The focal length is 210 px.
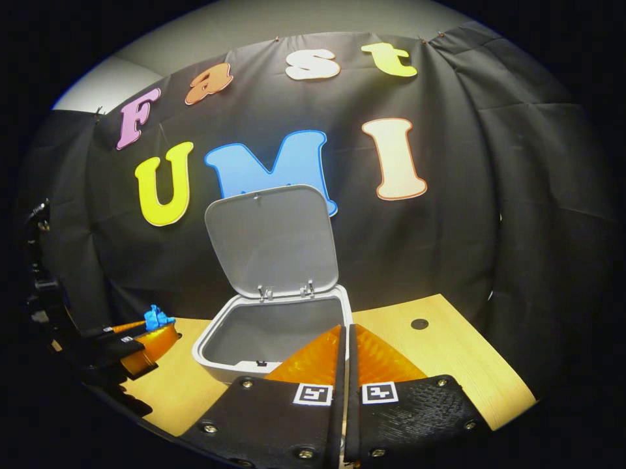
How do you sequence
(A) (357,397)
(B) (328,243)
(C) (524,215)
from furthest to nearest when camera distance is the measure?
1. (C) (524,215)
2. (B) (328,243)
3. (A) (357,397)

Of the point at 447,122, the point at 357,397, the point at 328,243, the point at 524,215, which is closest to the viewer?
the point at 357,397

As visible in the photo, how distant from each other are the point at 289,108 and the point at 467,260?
0.802 m

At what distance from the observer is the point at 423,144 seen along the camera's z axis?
528 mm

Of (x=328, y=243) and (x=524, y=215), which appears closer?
(x=328, y=243)

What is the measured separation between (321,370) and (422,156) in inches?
25.93

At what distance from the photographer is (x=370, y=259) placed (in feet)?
1.940

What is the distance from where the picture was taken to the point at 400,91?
492 millimetres

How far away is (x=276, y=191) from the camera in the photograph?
0.939 ft

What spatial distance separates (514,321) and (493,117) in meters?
0.845

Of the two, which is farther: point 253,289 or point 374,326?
point 374,326

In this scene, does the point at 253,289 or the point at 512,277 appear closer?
the point at 253,289

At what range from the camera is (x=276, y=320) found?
1.073ft

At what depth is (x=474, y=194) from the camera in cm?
52.7

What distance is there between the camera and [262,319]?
32.6 cm

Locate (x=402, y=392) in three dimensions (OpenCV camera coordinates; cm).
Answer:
(2.9, 6.7, 5.1)

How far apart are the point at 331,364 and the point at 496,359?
0.491 meters

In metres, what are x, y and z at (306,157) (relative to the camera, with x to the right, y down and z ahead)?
(-0.023, -0.238, 0.538)

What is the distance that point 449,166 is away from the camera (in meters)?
0.527

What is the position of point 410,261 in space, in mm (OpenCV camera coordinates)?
(299, 96, 593)

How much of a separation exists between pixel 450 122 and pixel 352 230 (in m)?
0.544

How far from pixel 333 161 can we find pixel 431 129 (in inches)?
13.84

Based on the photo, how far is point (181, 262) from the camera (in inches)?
23.57
